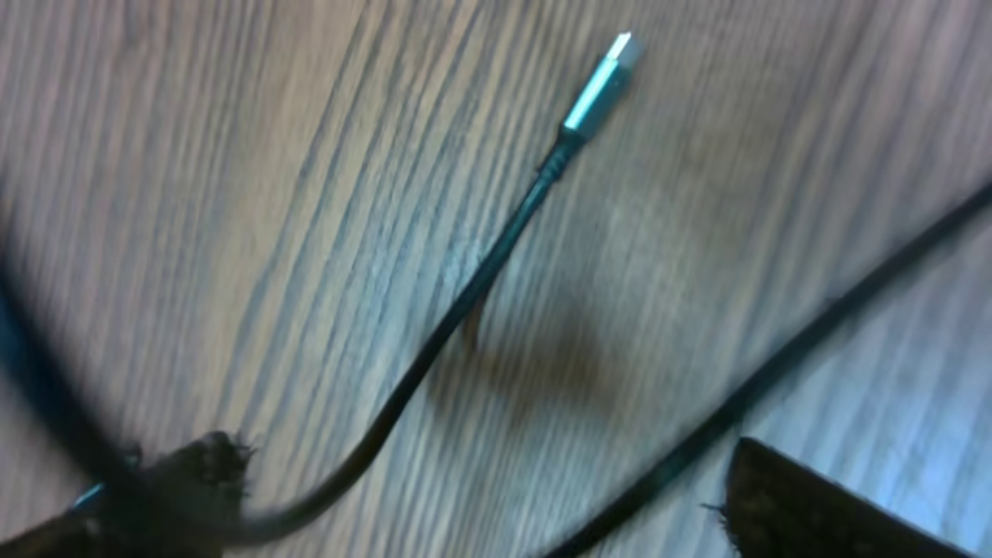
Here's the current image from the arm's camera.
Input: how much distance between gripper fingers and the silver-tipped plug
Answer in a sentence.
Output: The Euclidean distance from the gripper fingertips to the silver-tipped plug is 4.2 in.
